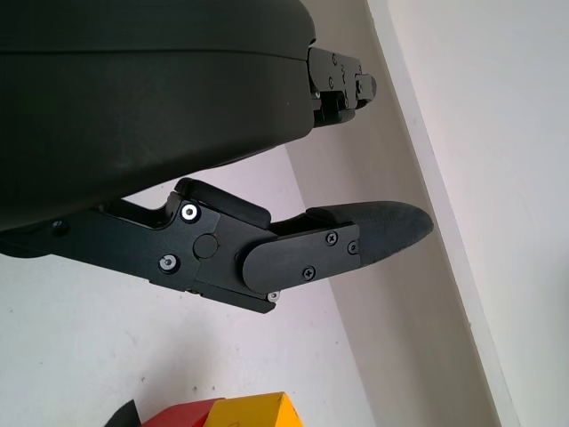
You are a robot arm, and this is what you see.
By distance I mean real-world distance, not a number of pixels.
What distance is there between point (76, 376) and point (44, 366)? about 0.014 metres
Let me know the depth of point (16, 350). about 0.128 metres
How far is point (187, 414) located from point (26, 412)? about 0.062 metres
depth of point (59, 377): about 0.138 metres
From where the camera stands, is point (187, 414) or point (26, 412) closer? point (26, 412)
